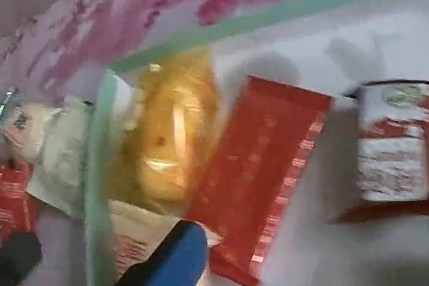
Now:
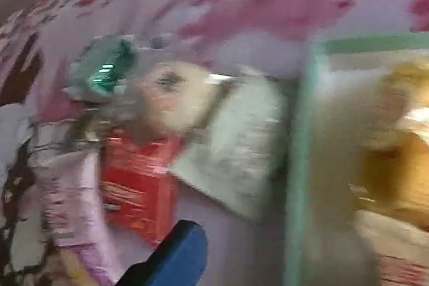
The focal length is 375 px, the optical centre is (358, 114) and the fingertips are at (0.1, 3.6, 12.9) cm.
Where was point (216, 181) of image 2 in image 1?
[53, 194]
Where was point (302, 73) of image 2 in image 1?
[96, 95]
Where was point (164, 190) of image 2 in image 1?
[25, 207]
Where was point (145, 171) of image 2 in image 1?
[13, 195]
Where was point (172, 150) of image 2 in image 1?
[27, 175]
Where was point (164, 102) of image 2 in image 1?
[19, 138]
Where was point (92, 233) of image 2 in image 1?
out of view
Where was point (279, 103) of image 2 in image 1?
[86, 123]
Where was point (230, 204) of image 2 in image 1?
[65, 210]
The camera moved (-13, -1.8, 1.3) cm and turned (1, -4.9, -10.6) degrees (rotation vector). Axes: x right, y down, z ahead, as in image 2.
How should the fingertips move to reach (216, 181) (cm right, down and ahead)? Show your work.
Match in image 1: (53, 194)
Lens distortion: too large to triangulate
Estimated depth ≈ 21.0 cm
Right of the camera ≈ -8.5 cm
Down from the camera ≈ 4.0 cm
From the fingertips = (right, down, depth) - fingertips = (-8.5, 4.0, 21.0) - (0.1, 3.6, 12.9) = (-8.6, 0.4, 8.1) cm
Would closing now pinch that exact spot? no
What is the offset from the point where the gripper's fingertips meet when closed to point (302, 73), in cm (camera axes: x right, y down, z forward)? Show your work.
Match in image 1: (96, 95)
Lens distortion: too large to triangulate
Estimated depth ≈ 26.0 cm
Right of the camera = (x - centre x) × depth / focal length = (302 - 358) × 26.0 / 375 = -3.9 cm
Down from the camera = (y - centre y) × depth / focal length = (73 - 114) × 26.0 / 375 = -2.8 cm
From the fingertips = (right, down, depth) - fingertips = (-3.9, -2.8, 26.0) - (0.1, 3.6, 12.9) = (-4.0, -6.4, 13.1) cm
Would closing now pinch that exact spot? no
